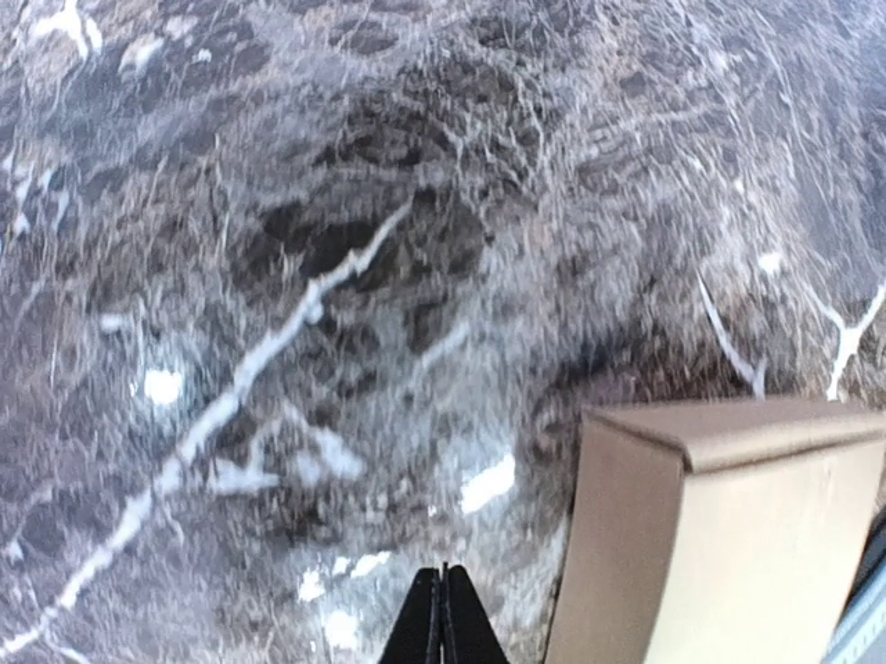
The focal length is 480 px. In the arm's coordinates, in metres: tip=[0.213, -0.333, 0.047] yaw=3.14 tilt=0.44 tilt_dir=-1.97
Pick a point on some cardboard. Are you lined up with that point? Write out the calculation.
Cardboard: pixel (721, 522)
Going straight down, the gripper lands at: (419, 523)
Gap right in the image ≈ 0.058 m
Gap up in the image ≈ 0.012 m
Image right, in the arm's axes = (cos(yaw), sin(yaw)) = (cos(3.14), sin(3.14)) = (-1.000, 0.002)
Image up, in the arm's axes = (-sin(yaw), cos(yaw)) = (-0.002, -1.000)
Move = gap right × image right + gap up × image up = 0.058 × (-1.000, 0.002) + 0.012 × (-0.002, -1.000) = (-0.058, -0.012) m
Target = tip + move = (0.213, -0.333) + (-0.058, -0.012) = (0.155, -0.345) m
Length of the move = √((-0.058)² + (-0.012)²) = 0.059 m
Lined up (within 0.02 m)? 0.059 ≥ 0.02, so no
